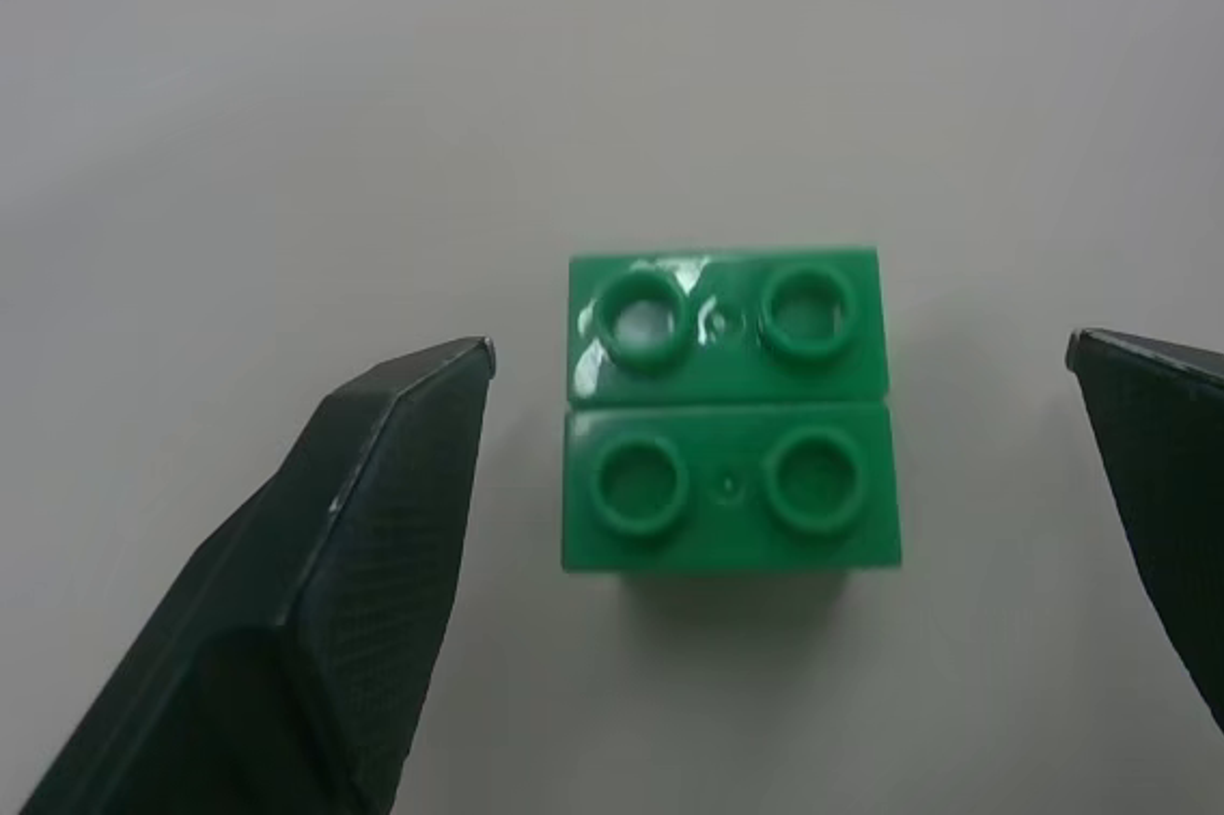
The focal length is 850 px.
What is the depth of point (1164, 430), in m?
0.08
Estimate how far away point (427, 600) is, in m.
0.08
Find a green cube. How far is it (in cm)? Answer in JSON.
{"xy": [729, 438], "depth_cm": 9.0}
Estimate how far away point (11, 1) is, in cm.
16.7
